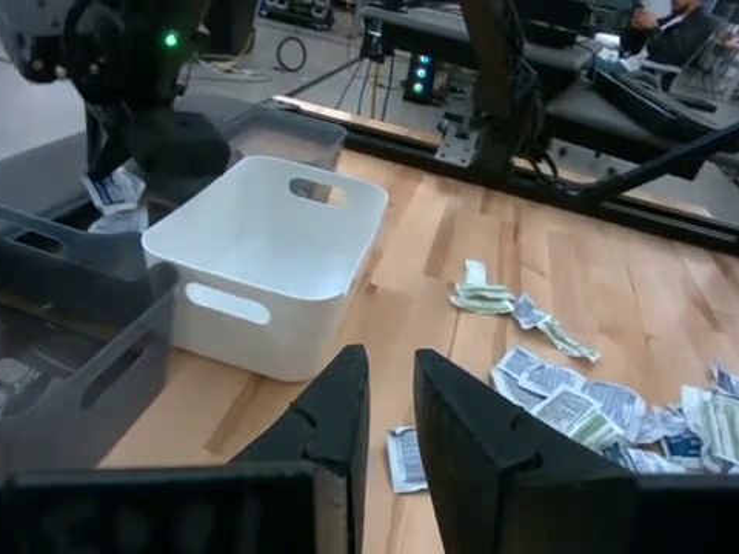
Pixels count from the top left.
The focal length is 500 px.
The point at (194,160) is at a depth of 0.32 m.
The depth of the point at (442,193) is 0.69 m.
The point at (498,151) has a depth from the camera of 0.72 m.
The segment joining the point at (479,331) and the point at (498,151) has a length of 0.36 m.
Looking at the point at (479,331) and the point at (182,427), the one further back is the point at (479,331).
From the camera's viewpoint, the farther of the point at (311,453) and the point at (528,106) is the point at (528,106).
